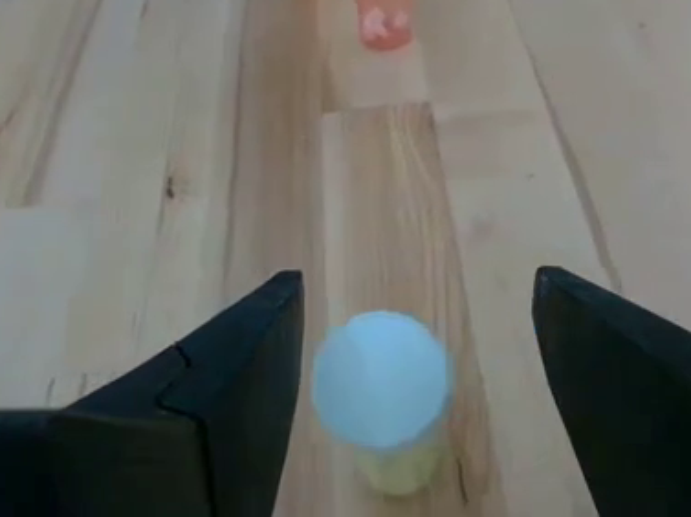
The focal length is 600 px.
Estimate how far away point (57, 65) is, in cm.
27.5
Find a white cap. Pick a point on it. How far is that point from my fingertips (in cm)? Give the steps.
Where the fingertips would meet: pixel (418, 296), depth ≈ 11.0 cm
White cap: pixel (380, 400), depth ≈ 10.9 cm
Forward = object depth - fingertip depth = 10.9 - 11.0 = -0.1 cm
Right of the fingertips ≈ -0.7 cm
Down from the fingertips ≈ 1.9 cm
Distance = √(forward² + right² + down²) = √((-0.1)² + (-0.7)² + 1.9²) = 2.0 cm
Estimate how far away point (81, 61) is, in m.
0.274
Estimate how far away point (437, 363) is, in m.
0.112
